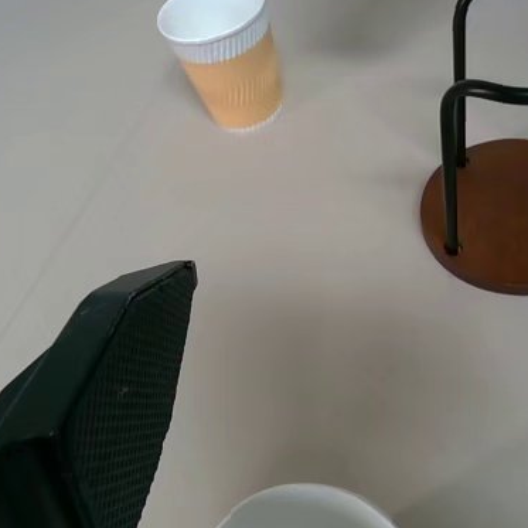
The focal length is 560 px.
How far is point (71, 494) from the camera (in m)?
0.061
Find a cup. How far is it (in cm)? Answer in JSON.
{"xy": [234, 72], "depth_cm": 35.9}
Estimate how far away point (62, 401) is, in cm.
6.0
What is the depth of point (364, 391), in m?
0.274
